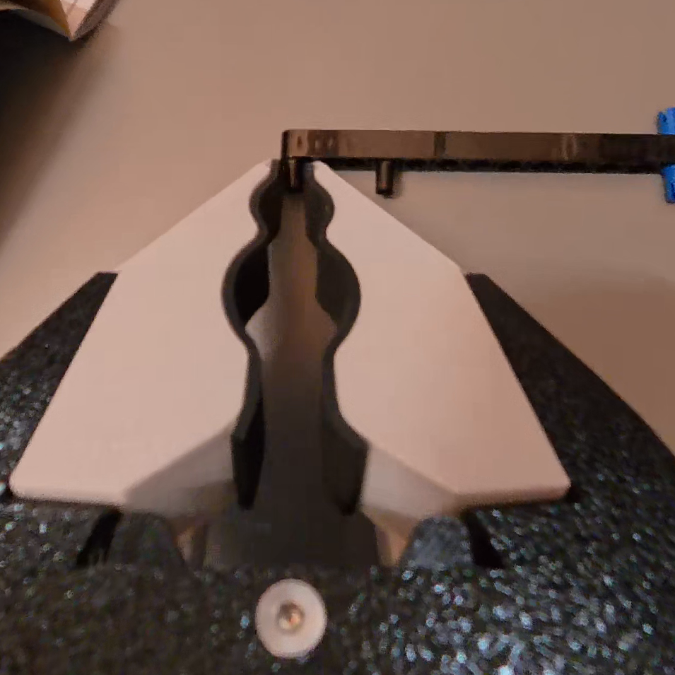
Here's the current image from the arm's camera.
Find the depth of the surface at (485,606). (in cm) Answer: Around 5.8 cm.
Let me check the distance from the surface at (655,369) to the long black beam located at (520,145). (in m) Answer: Around 0.063 m.
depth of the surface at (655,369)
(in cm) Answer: Around 14.7 cm.
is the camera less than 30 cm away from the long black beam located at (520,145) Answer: Yes.
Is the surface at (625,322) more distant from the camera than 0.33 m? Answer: No.
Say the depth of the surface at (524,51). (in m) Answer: Around 0.151 m.
